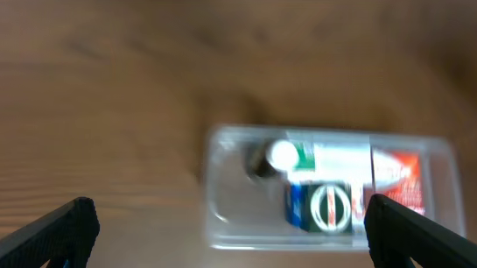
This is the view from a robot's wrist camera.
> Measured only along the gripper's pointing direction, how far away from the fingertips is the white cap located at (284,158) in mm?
188 millimetres
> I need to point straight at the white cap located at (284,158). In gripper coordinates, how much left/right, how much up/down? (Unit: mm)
Right 67 millimetres, then down 112 millimetres
